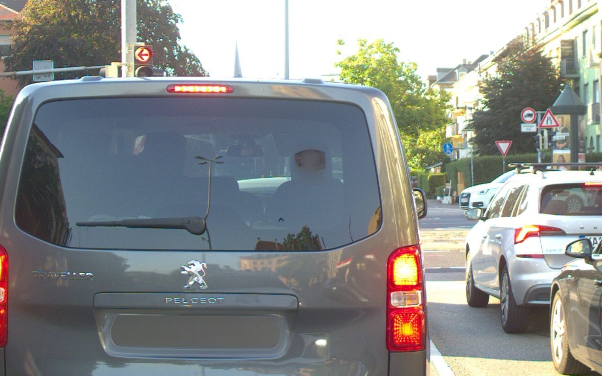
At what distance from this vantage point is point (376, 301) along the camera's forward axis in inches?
219

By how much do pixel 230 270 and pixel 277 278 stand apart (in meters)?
0.18

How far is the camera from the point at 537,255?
1325cm

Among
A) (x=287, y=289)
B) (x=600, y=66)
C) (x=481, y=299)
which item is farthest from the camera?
(x=600, y=66)

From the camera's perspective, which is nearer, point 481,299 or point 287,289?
point 287,289

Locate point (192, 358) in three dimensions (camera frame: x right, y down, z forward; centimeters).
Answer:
(-41, 64, 556)

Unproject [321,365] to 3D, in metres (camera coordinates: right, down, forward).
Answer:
(0.08, 0.67, 5.54)

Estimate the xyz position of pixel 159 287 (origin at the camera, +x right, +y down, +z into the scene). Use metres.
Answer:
(-0.54, 0.38, 5.56)

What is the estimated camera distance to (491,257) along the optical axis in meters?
15.6

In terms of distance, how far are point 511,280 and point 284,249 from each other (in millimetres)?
9076

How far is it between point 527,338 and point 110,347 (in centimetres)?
852

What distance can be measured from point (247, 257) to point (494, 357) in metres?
7.01

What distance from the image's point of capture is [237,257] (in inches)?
221

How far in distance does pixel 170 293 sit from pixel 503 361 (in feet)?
22.3

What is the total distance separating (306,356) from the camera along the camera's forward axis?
18.2 ft

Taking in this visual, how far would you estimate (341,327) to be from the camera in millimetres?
5568

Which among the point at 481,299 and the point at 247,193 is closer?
the point at 247,193

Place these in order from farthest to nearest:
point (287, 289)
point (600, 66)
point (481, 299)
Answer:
point (600, 66) → point (481, 299) → point (287, 289)

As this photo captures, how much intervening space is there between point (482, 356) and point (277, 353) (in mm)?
6836

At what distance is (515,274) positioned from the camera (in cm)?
1398

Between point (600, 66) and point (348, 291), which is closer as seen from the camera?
point (348, 291)

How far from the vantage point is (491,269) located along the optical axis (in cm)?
1555

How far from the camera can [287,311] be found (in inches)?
218
